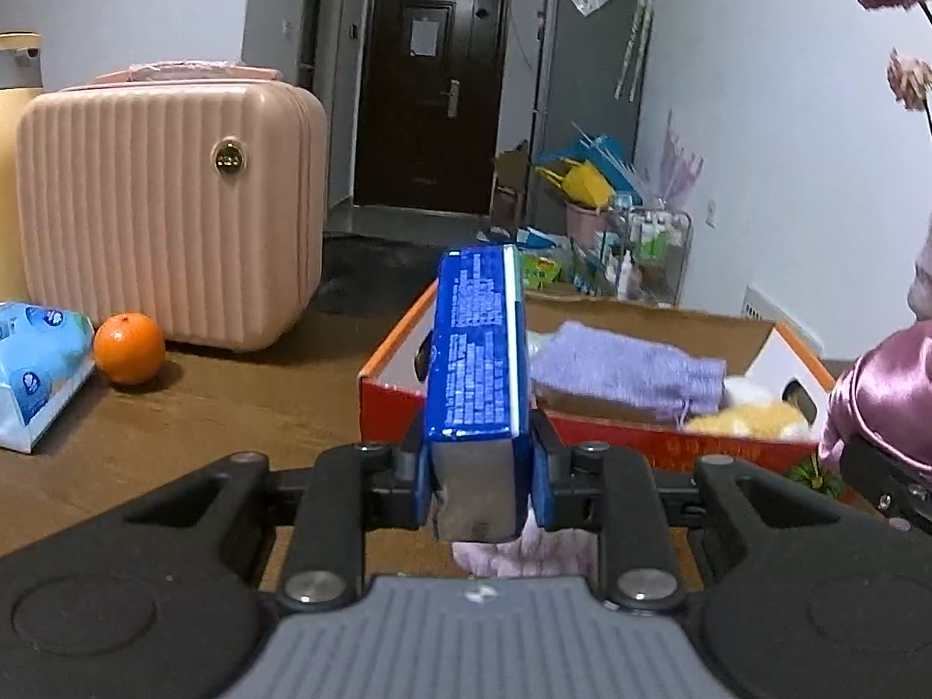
[request] Benchmarked against the lilac towel @ (657, 379), is the tissue pack @ (475, 413) farther or closer from the viewer's standpoint?
[reply] closer
[request] With respect to the lilac towel @ (657, 379), what is the relative position of the box @ (767, 351) along the camera's left/right, up/down and forward/back axes?
[reply] 15.1 centimetres right / 0.1 centimetres up / 11.5 centimetres forward
[request] The tissue pack @ (475, 413) is fixed in place; which horizontal direction should the orange @ (128, 344) be shifted to reach it?
[reply] right
[request] The pink ribbed case @ (175, 204) doesn't move, so does the tissue pack @ (475, 413) have to travel farther from the camera or closer to the camera to get to it?
[reply] farther
[request] Reply with right or left: which side of the pink ribbed case @ (175, 204) is the box @ (767, 351) on in the image?
[reply] right
[request] Is the width of the tissue pack @ (475, 413) under 4 centimetres?
[reply] yes
[request] If the tissue pack @ (475, 413) stays put, does the orange @ (128, 344) need a nudge closer to the camera or farther from the camera to meet it?
[reply] closer
[request] Up or down in the image: which way must the lilac towel @ (657, 379) move to reach the pink ribbed case @ (175, 204)?
[reply] up
